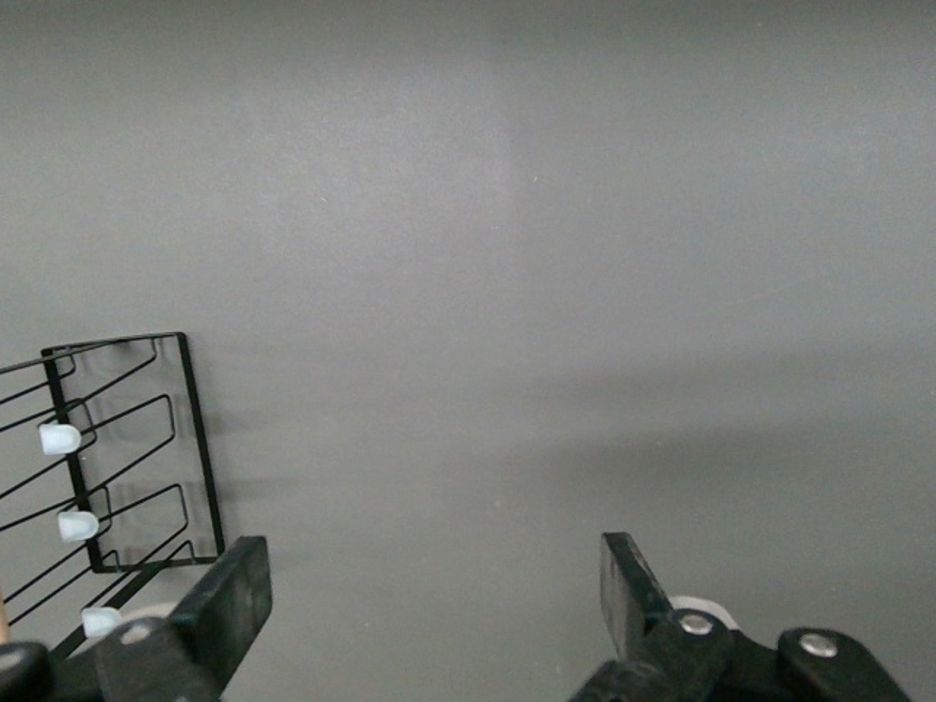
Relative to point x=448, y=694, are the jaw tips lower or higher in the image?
The jaw tips are higher in the image.

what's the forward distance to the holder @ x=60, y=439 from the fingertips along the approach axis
Roughly 212 mm.

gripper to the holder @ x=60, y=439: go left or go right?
My answer: left.

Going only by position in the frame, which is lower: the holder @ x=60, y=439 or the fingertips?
In the frame, the fingertips appear lower than the holder @ x=60, y=439.

